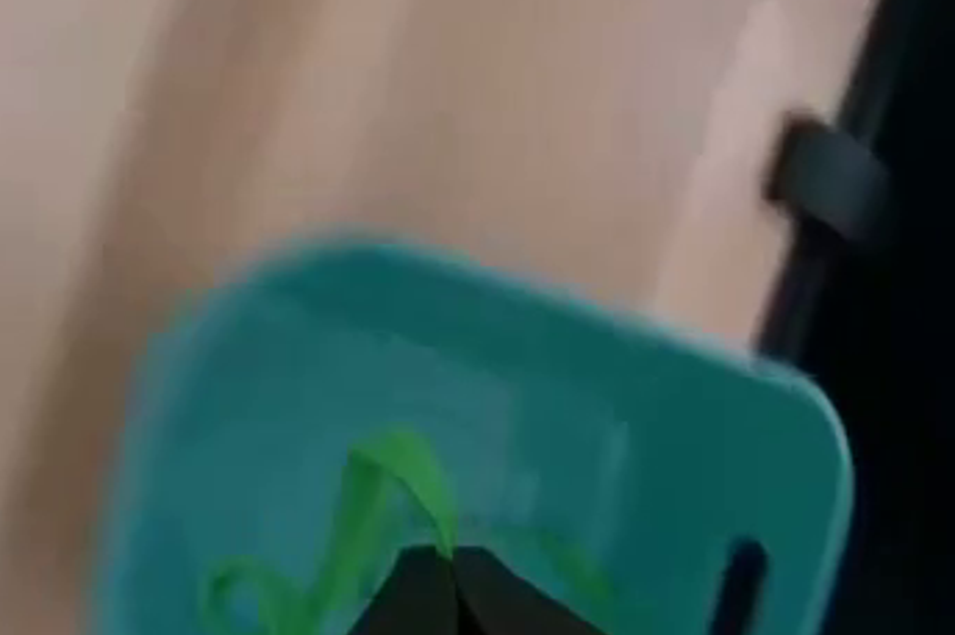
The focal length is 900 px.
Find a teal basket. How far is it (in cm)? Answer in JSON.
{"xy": [639, 450], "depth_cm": 23.4}
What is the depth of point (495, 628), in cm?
8.1
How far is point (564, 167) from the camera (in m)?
0.22
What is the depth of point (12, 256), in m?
0.17
